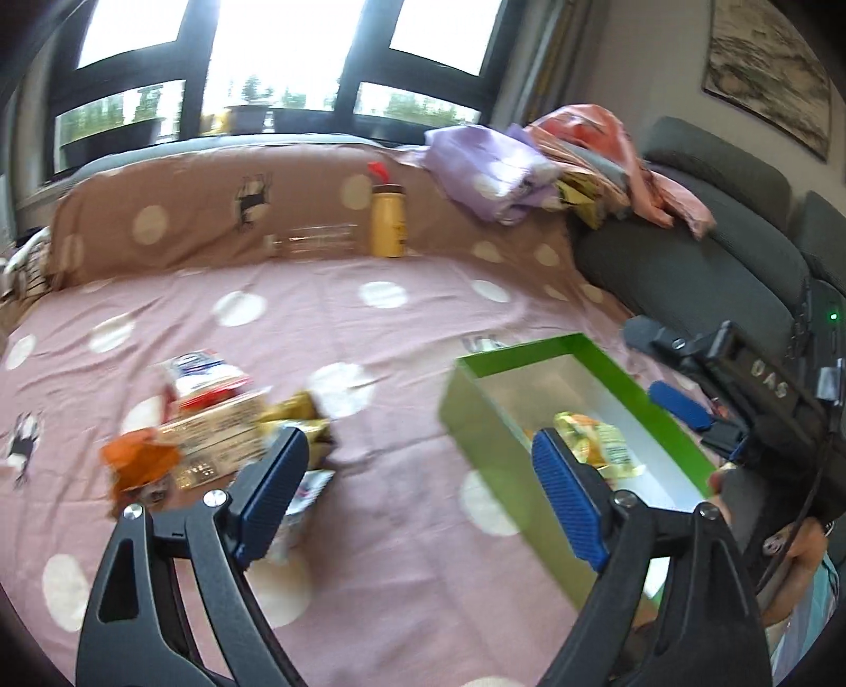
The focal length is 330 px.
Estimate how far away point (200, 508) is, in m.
0.061
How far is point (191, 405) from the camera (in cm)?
21.2
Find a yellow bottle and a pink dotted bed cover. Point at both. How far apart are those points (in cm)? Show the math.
Yellow bottle: at (389, 196), depth ≈ 54.1 cm
Pink dotted bed cover: at (412, 583), depth ≈ 17.9 cm
Difference in the image plane ≈ 43.6 cm
Depth difference = 54.1 - 17.9 = 36.2 cm
Total distance = sqrt(difference in the image plane^2 + depth difference^2) = sqrt(43.6^2 + 36.2^2) = 56.7 cm
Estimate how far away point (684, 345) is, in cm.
11.3
